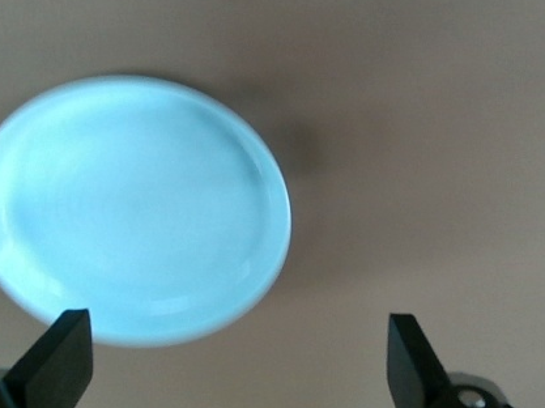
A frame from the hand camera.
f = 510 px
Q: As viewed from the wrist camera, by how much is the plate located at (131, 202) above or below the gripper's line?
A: A correction of 6 mm up.
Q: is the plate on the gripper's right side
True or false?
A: false
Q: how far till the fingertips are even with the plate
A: 147 mm ahead.
